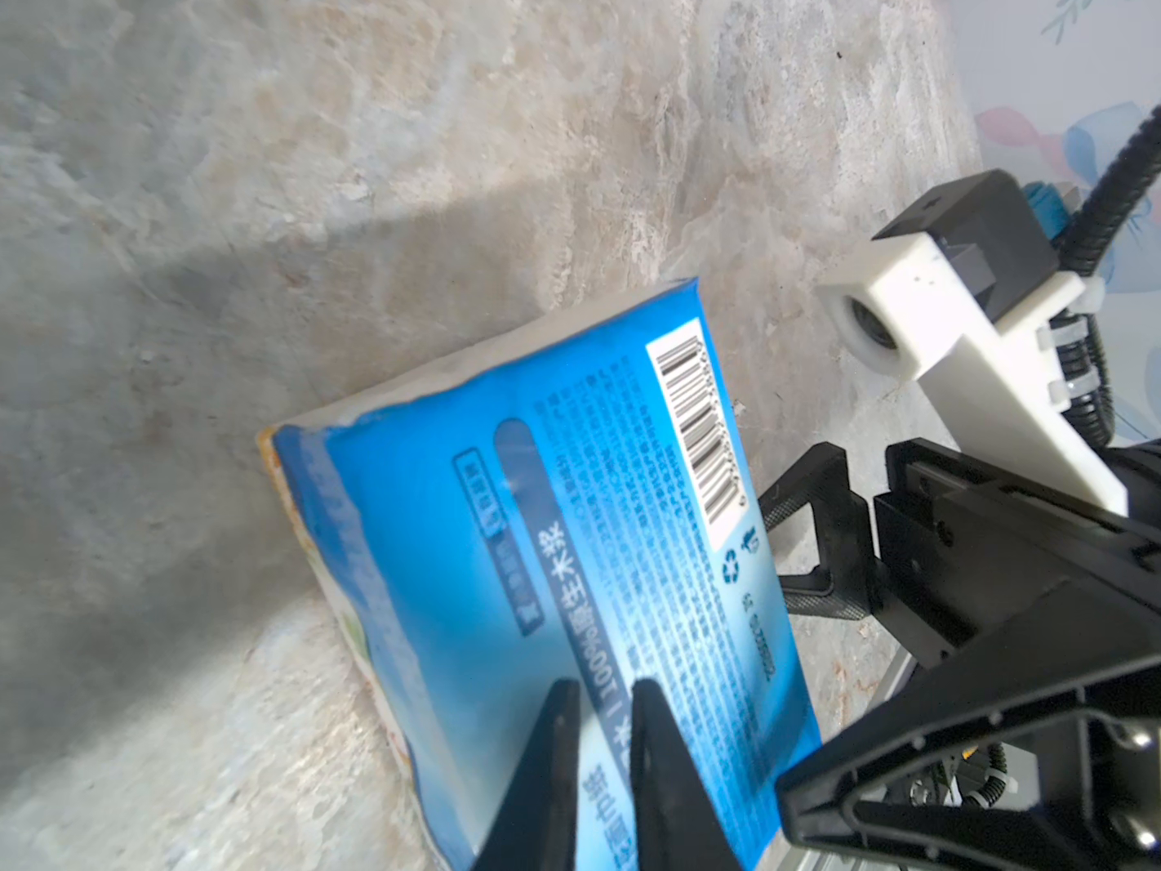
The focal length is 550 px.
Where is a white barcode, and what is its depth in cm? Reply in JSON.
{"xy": [681, 362], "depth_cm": 12.0}
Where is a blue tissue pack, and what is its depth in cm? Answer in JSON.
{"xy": [523, 511], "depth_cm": 9.4}
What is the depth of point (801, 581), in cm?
22.0
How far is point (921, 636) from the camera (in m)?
0.193
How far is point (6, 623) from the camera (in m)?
0.102
